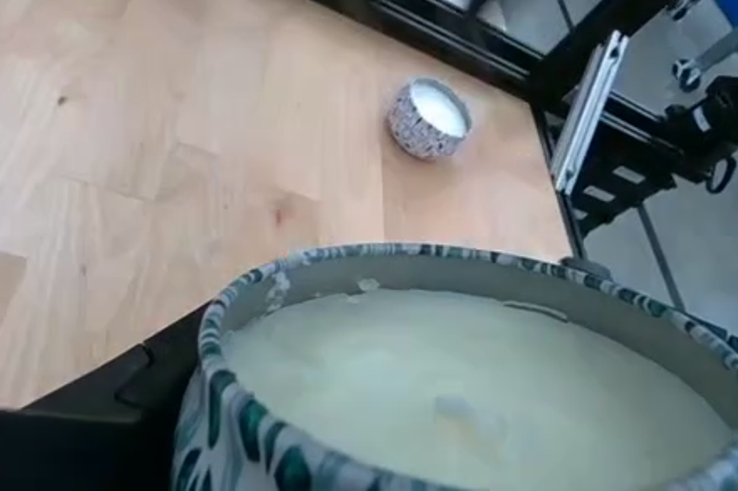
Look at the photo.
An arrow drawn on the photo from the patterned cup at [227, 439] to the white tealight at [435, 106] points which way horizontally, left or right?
Right
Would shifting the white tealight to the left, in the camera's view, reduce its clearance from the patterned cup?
Yes
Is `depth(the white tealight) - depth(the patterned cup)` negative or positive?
Positive
